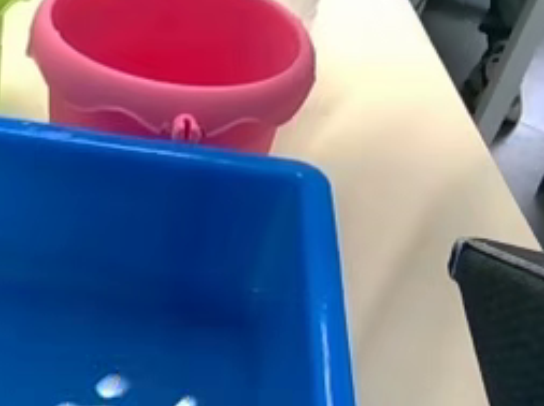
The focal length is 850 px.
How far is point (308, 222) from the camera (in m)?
0.250
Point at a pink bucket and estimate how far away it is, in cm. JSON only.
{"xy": [142, 50], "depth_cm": 36.9}
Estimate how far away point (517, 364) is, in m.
0.084
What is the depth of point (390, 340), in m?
0.314
